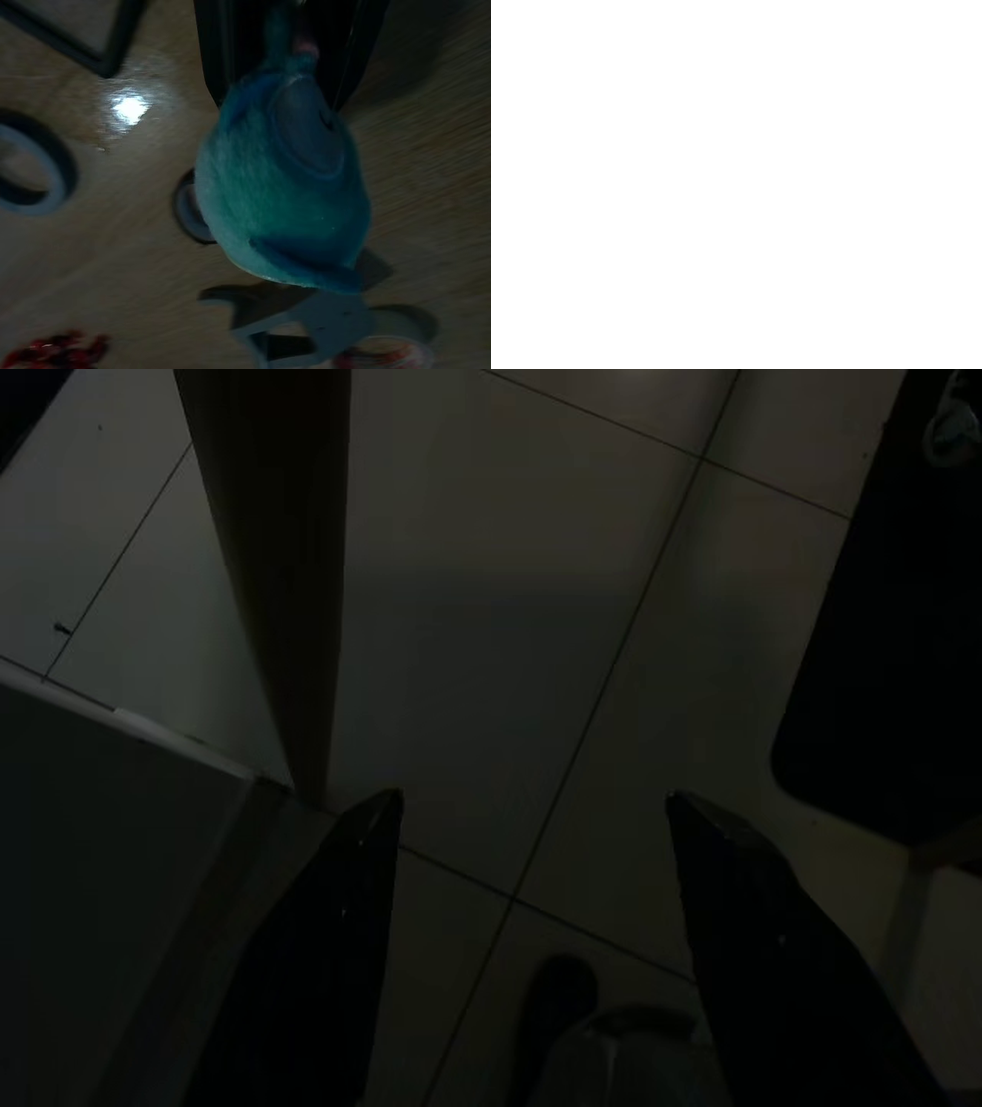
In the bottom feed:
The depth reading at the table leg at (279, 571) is 240 millimeters.
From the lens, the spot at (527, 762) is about 693 millimeters away.
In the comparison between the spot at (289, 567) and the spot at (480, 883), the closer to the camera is the spot at (289, 567).
